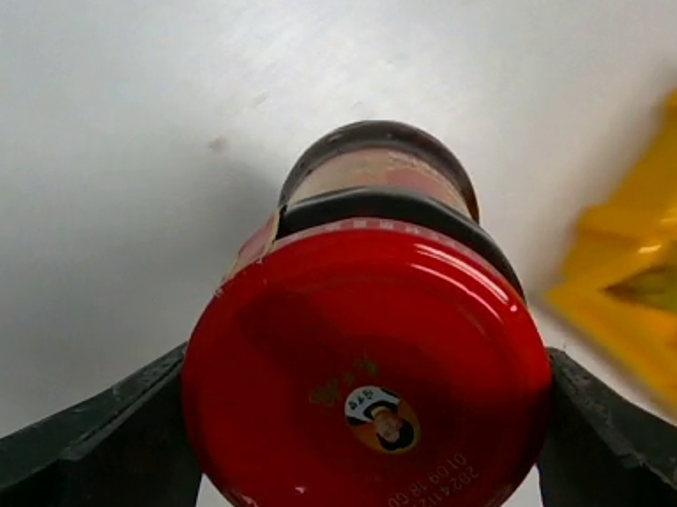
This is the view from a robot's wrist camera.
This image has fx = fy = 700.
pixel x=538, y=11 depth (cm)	38
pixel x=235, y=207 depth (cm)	36
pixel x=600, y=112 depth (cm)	40
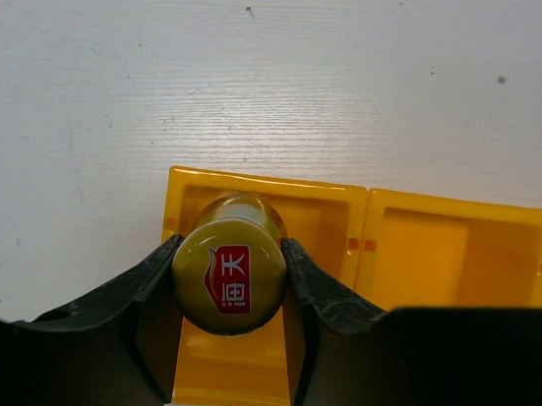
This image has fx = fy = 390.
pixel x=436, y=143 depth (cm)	32
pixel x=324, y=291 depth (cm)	9
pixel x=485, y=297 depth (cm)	29
